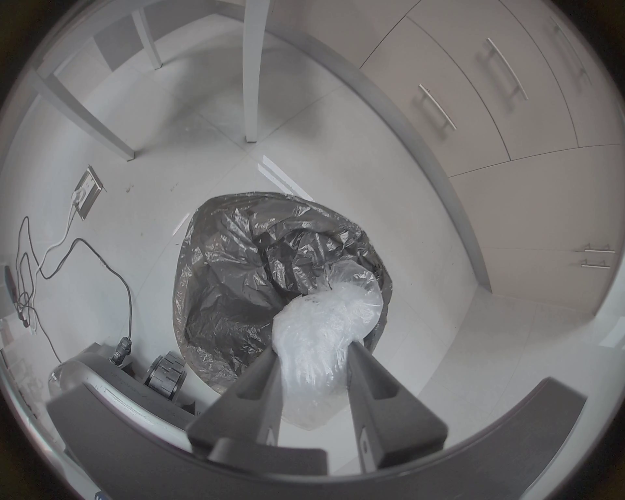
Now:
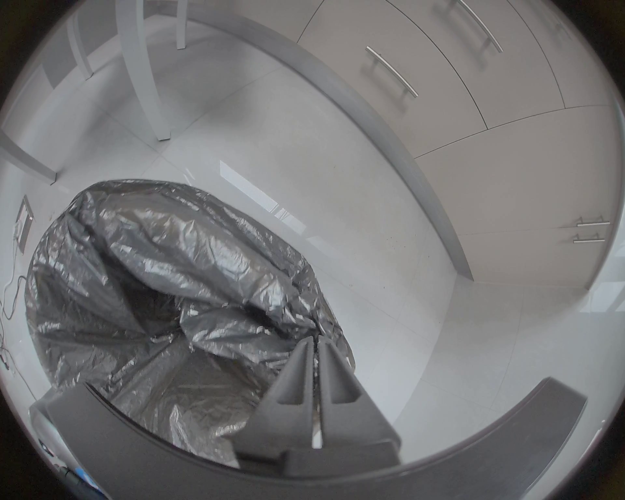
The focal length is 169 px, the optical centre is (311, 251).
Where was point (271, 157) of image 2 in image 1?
[336, 168]
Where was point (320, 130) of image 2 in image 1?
[373, 147]
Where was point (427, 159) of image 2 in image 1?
[459, 180]
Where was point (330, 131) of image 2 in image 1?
[381, 148]
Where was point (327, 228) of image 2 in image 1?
[374, 228]
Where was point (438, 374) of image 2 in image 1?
[448, 375]
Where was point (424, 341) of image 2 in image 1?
[440, 342]
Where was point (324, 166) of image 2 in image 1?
[375, 178]
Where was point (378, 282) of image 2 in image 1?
[408, 278]
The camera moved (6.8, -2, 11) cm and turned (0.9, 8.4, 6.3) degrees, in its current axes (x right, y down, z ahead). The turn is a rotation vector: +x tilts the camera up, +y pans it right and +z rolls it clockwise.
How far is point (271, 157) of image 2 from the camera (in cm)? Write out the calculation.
In image 1: (336, 168)
Lens distortion: too large to triangulate
Depth by eye ≈ 34.2 cm
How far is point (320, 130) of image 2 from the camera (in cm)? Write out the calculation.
In image 1: (373, 147)
Lens distortion: too large to triangulate
Depth by eye ≈ 40.1 cm
